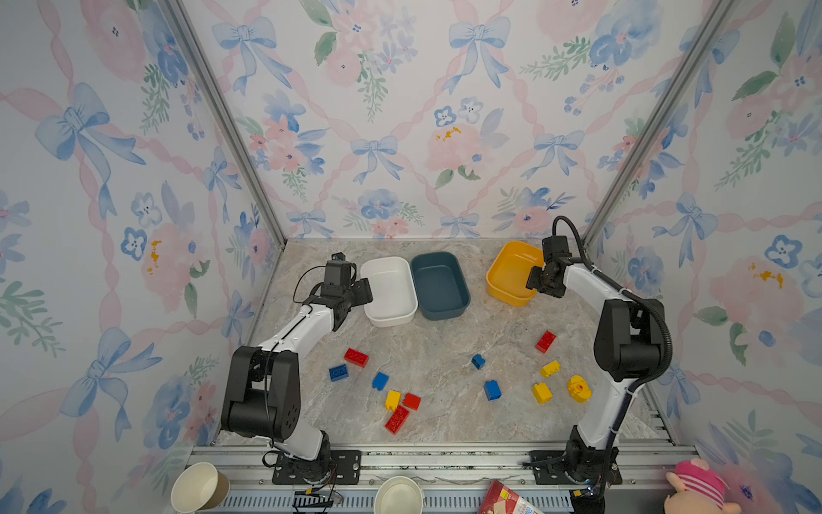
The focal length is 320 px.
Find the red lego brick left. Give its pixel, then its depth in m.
(355, 357), 0.911 m
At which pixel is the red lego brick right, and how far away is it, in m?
(545, 343), 0.943 m
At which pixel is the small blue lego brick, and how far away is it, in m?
(478, 362), 0.896 m
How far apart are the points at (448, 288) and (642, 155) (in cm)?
70.7
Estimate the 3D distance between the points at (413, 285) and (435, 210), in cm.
31.6
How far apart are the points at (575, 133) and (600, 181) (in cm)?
21.8
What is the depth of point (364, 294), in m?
0.847
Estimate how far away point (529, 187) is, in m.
1.096
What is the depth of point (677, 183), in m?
0.835
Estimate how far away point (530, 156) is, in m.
1.004
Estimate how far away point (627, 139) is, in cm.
95.6
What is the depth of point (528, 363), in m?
0.926
